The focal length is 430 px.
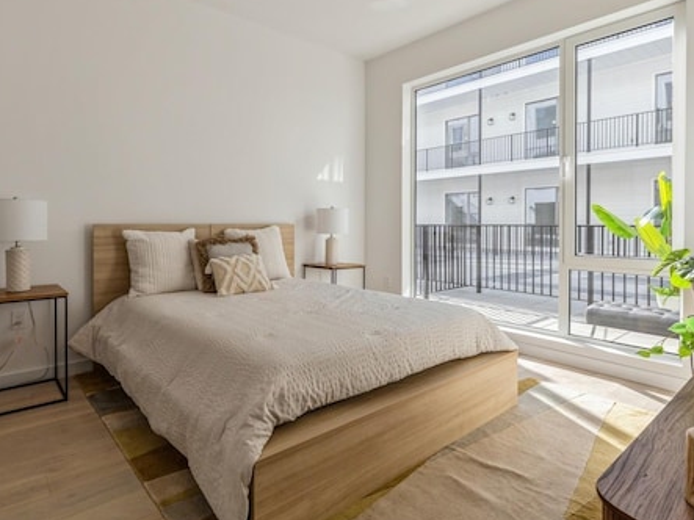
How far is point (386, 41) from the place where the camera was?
4.16 metres

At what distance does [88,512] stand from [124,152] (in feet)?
7.49

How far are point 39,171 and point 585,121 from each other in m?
3.86

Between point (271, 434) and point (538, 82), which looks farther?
point (538, 82)

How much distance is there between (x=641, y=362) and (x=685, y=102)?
1.68m

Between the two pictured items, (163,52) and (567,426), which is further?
(163,52)

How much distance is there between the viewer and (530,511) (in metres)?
1.72

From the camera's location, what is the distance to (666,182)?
295 cm

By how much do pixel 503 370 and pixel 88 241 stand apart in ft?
9.00

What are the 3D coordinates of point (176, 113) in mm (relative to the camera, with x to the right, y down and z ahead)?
(-1330, -1137, 3197)

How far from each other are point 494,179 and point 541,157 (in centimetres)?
48

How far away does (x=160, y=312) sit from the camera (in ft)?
7.63

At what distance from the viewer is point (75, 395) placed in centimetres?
254

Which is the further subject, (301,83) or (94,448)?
(301,83)

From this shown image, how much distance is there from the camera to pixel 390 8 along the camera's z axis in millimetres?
3499

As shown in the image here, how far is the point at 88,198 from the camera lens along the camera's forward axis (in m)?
2.81

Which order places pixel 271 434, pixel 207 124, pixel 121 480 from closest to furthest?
pixel 271 434 → pixel 121 480 → pixel 207 124

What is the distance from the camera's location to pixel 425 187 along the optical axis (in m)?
4.56

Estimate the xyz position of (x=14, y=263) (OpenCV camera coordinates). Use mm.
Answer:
(-1905, 21, 2336)

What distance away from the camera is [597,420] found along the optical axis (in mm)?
2489

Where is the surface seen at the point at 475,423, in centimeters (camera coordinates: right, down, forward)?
(64, 82, 232)

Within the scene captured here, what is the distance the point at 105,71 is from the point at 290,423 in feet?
8.88

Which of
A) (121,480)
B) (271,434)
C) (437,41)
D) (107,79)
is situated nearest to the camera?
(271,434)
